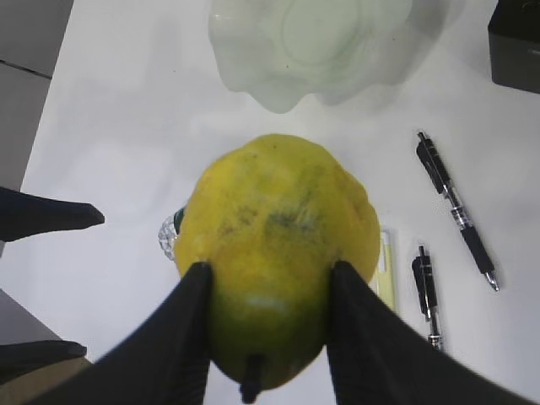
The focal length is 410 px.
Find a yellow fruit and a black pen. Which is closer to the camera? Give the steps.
Yellow fruit: pixel (276, 211), depth ≈ 11.4 cm
Black pen: pixel (426, 151), depth ≈ 37.5 cm
Compare the depths: 11.4 < 37.5
Answer: yellow fruit
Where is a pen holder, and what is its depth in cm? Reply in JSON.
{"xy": [515, 24], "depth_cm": 26.7}
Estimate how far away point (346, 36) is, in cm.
43.6
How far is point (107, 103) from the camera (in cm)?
62.7
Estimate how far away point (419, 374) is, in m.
0.07
